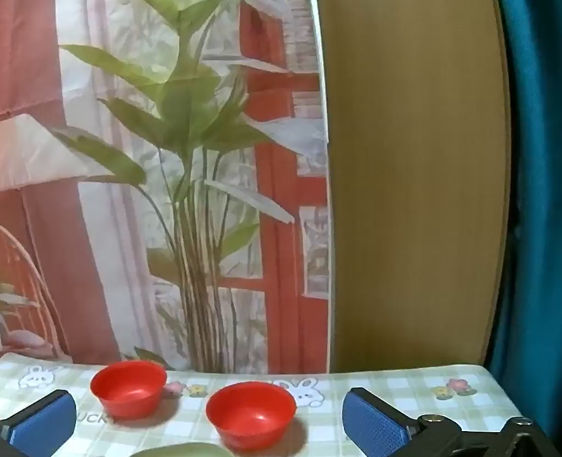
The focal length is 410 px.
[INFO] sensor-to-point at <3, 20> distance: 523 millimeters.
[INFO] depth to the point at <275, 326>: 700 millimeters.
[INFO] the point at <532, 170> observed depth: 576 millimeters.
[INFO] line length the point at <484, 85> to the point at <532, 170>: 155 millimeters.
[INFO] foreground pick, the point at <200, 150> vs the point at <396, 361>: The point at <200, 150>.
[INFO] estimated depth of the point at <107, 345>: 727 millimeters.
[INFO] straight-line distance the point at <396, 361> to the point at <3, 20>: 940 millimeters.
